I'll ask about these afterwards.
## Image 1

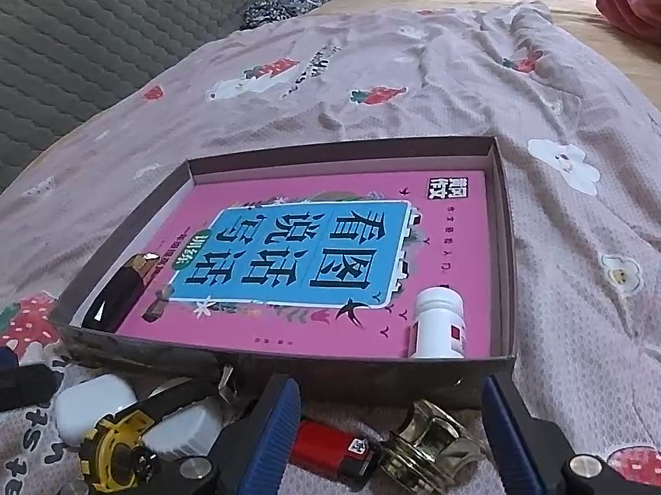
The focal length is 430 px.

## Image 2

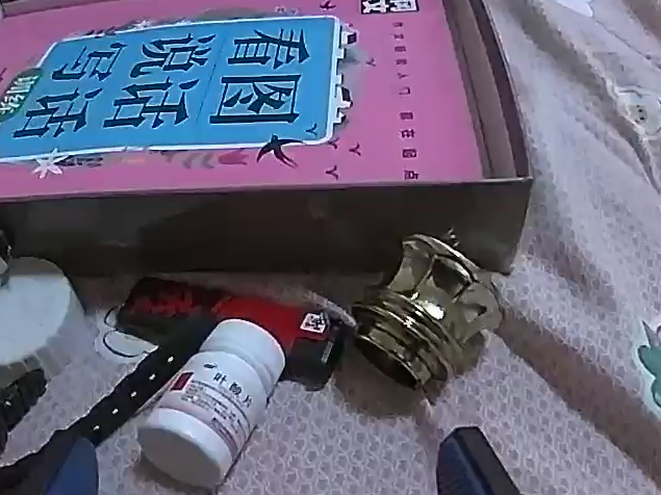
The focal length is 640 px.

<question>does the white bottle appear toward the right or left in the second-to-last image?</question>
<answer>right</answer>
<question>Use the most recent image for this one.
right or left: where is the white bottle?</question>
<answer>left</answer>
